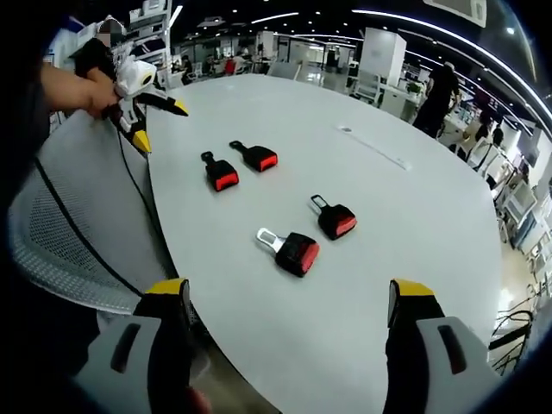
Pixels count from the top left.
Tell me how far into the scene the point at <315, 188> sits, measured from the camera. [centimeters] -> Maybe 38.3 centimeters.
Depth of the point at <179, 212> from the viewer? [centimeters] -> Close to 30.1 centimeters.
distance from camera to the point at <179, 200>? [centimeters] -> Around 32.0 centimeters.
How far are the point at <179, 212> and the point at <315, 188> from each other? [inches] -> roughly 10.9 inches
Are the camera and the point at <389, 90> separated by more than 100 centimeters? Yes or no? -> yes
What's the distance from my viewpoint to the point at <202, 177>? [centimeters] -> Approximately 37.2 centimeters.
